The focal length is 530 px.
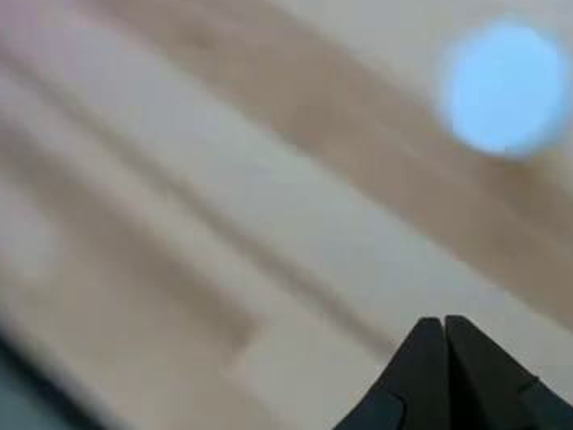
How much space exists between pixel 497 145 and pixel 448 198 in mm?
65

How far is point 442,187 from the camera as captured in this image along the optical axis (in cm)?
17.3

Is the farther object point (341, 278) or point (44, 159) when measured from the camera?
point (44, 159)

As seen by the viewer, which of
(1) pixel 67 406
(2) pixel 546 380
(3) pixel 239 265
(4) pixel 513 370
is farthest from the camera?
(1) pixel 67 406

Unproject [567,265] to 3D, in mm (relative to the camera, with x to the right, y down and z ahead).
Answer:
(89, 16, 155)

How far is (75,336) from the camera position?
0.25m

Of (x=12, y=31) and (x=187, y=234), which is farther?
(x=12, y=31)

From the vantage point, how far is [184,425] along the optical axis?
22.4 cm

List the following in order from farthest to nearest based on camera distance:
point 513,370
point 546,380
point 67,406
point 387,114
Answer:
point 67,406 → point 387,114 → point 546,380 → point 513,370

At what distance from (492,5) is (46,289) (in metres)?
0.22

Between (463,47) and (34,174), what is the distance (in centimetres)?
19.5

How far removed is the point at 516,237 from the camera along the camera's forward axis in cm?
16.2

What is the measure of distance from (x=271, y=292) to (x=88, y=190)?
0.318 feet

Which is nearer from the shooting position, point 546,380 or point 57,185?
point 546,380

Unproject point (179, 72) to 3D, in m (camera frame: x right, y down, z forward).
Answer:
(-0.041, -0.056, 0.221)

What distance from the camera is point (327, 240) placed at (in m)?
0.19

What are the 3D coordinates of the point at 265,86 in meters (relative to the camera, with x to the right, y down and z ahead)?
(-0.007, -0.048, 0.204)

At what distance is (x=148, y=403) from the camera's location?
0.23 meters

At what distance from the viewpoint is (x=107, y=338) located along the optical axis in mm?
241

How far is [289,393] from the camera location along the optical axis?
20.1 centimetres

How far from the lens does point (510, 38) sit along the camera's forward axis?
10.7 cm

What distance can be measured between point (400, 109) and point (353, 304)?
0.07 m

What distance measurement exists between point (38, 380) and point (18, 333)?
0.02 metres
